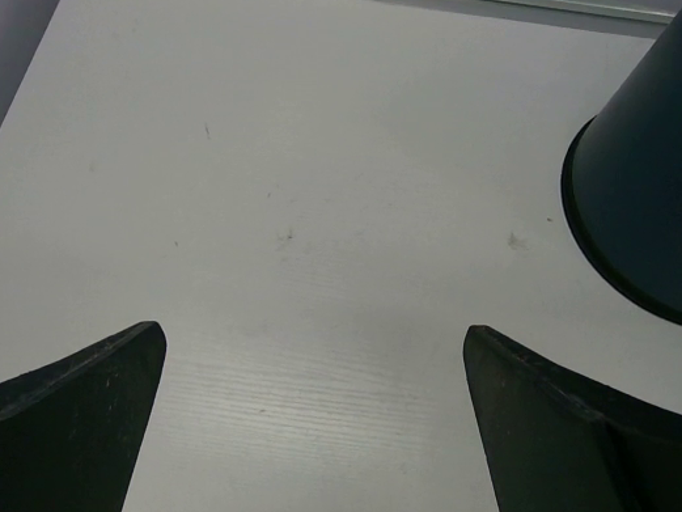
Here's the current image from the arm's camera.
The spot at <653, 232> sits 0.36 m from the camera.
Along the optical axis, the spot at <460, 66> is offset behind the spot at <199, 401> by 0.14 m.
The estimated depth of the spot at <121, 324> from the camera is 0.40 m.
